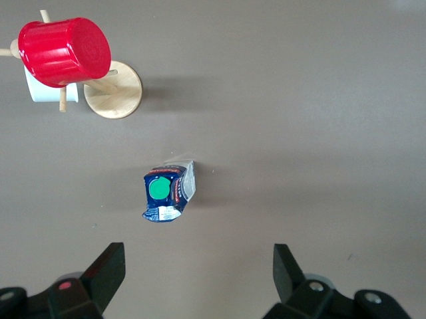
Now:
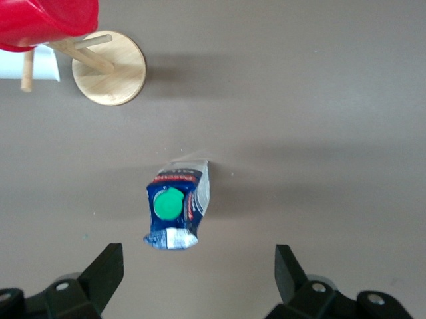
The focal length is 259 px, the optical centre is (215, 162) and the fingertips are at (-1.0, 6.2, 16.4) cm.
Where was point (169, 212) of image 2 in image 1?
[160, 194]
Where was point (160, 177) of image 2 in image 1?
[153, 170]
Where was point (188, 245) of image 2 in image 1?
[174, 217]
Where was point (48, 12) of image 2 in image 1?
[82, 65]
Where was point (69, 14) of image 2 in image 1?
[93, 65]
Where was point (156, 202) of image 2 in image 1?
[151, 187]
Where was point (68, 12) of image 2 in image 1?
[93, 64]
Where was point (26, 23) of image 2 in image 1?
[67, 72]
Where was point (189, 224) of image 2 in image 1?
[175, 204]
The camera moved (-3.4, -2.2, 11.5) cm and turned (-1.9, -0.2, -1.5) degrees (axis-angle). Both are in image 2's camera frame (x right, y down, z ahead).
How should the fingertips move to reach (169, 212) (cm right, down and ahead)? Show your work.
Match in image 1: (160, 194)
Lens distortion: small
With the camera's turn undone = (160, 194) rotated by (1.9, 0.2, 1.5) degrees = (160, 184)
Parallax in y = 184 − 212 = -28 px
Pixels from centre = 184 − 162 = 22 px
Depth = (focal length × move down − pixels from centre × move ahead) ÷ parallax = (259 × (-2.2) − 22 × 11.5) ÷ (-28) = (-569.8 − 253) ÷ (-28) = -822.8 ÷ (-28) = 29.4 cm
Right of the camera = (x − centre x) × depth ÷ focal length = (169 − 215) × 29.4 ÷ 259 = -5.2 cm
Down from the camera = (y − centre y) × depth ÷ focal length = (212 − 162) × 29.4 ÷ 259 = 5.7 cm
Offset = (right, down, depth) − fingertips = (-5.2, 5.7, 29.4) − (-1.0, 6.2, 16.4) = (-4.2, -0.5, 13.0) cm
Would closing now pinch that exact spot? no
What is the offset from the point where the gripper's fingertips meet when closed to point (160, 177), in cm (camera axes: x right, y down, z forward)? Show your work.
Match in image 1: (153, 170)
Lens distortion: small
With the camera's turn undone = (153, 170) rotated by (1.9, 0.2, 1.5) degrees = (154, 160)
Parallax in y = 160 − 177 = -17 px
Pixels from centre = 160 − 162 = -2 px
Depth = (focal length × move down − pixels from centre × move ahead) ÷ parallax = (259 × (-2.2) − (-2) × 11.5) ÷ (-17) = (-569.8 − (-23)) ÷ (-17) = -546.8 ÷ (-17) = 32.2 cm
Right of the camera = (x − centre x) × depth ÷ focal length = (160 − 215) × 32.2 ÷ 259 = -6.8 cm
Down from the camera = (y − centre y) × depth ÷ focal length = (177 − 162) × 32.2 ÷ 259 = 1.9 cm
Offset = (right, down, depth) − fingertips = (-6.8, 1.9, 32.2) − (-1.0, 6.2, 16.4) = (-5.8, -4.3, 15.8) cm
Would closing now pinch that exact spot? no
